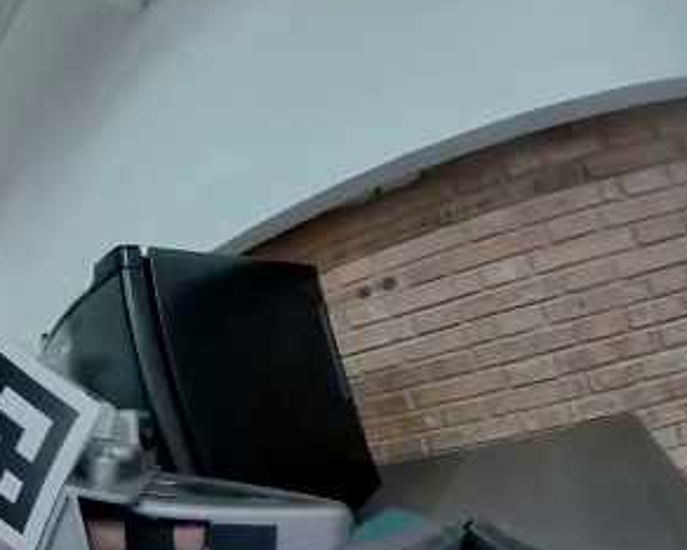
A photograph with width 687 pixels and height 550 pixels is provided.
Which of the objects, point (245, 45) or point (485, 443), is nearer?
point (485, 443)

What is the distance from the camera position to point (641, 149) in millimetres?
606

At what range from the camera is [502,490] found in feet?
1.56

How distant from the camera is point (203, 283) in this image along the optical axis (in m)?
0.51

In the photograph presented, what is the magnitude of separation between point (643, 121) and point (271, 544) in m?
0.97

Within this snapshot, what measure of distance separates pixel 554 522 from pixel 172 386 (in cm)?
50.7

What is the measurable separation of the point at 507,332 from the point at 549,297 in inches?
4.97

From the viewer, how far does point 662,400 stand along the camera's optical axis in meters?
0.52

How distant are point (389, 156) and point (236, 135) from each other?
485 mm

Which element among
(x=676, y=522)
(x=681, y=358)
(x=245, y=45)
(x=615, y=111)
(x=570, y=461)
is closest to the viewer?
(x=676, y=522)

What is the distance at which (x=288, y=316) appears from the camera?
623 mm

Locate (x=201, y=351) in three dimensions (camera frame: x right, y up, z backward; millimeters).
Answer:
(-185, -91, -466)

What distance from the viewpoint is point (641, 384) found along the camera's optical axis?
1.805 ft

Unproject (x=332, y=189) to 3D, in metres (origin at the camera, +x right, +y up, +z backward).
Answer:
(-0.028, 0.195, -0.849)

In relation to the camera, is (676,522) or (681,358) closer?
(676,522)

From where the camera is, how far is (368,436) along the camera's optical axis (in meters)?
0.89

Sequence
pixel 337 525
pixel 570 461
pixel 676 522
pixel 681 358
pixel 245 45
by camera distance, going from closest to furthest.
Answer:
pixel 337 525 → pixel 676 522 → pixel 570 461 → pixel 681 358 → pixel 245 45

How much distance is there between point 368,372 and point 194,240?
24.49 inches

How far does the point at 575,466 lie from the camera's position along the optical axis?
44.4 centimetres

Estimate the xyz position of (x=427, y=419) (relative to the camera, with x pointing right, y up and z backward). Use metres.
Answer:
(0.190, -0.353, -0.808)

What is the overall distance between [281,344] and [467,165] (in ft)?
1.92

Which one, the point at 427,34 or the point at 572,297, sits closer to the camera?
the point at 572,297

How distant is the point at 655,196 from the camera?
581 millimetres
